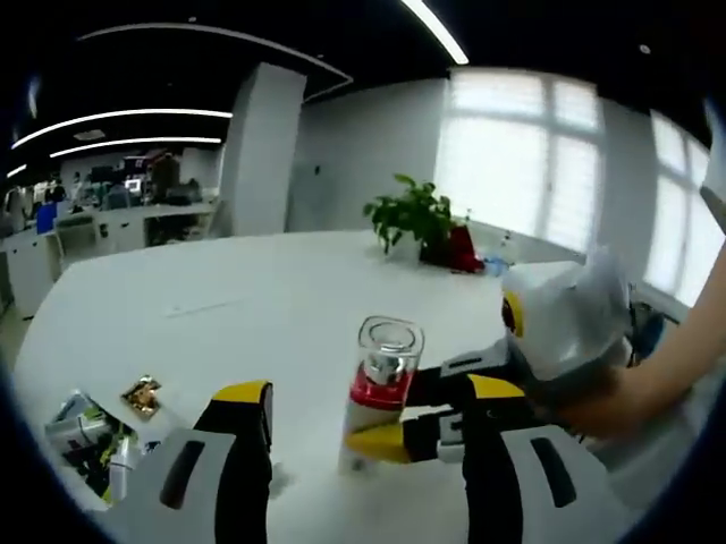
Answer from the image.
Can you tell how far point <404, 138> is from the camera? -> 2479 millimeters.
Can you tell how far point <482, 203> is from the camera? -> 2116 millimeters.
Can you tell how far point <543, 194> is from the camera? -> 1718 millimeters.
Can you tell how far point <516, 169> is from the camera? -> 1835 millimeters.
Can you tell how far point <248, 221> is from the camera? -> 2619 millimeters.
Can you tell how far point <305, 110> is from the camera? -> 3373 millimeters.
